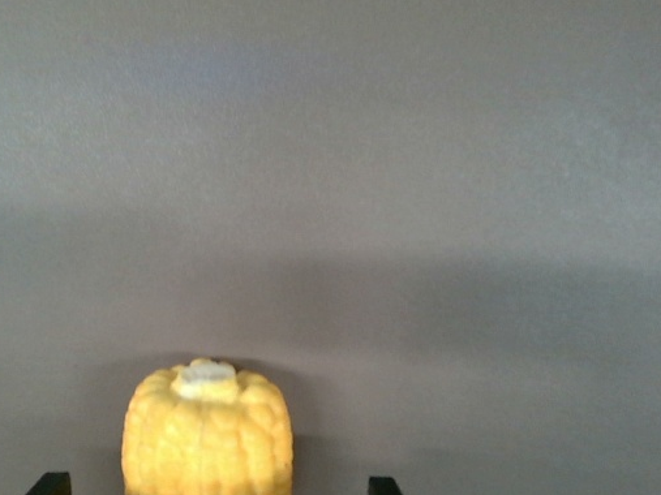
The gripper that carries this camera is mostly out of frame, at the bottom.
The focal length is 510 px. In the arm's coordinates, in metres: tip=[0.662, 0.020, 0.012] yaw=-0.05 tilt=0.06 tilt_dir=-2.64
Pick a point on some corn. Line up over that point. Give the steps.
Corn: pixel (206, 451)
Where the gripper would land: (224, 487)
Offset right in the image ≈ -0.001 m
Offset up in the image ≈ 0.026 m
Image right, in the arm's axes = (cos(yaw), sin(yaw)) = (cos(-0.05), sin(-0.05)) = (0.999, -0.050)
Image up, in the arm's axes = (-sin(yaw), cos(yaw)) = (0.050, 0.999)
Move = offset right · image right + offset up · image up = -0.001 · (0.999, -0.050) + 0.026 · (0.050, 0.999) = (0.000, 0.026) m
New position = tip + move = (0.662, 0.020) + (0.000, 0.026) = (0.662, 0.046) m
Length of the move = √(0.000² + 0.026²) = 0.026 m
Lined up to begin with (within 0.02 m)? 0.026 ≥ 0.02, so no
